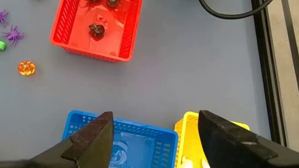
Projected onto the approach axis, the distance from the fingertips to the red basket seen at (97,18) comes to 27 centimeters.
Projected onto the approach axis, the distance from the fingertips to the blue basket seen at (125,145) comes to 17 centimeters.
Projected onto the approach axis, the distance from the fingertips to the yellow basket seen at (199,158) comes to 18 centimeters.
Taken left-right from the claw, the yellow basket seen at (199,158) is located 10 centimeters right.
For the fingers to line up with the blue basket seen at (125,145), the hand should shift 3 centimeters left.
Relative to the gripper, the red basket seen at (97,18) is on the left.
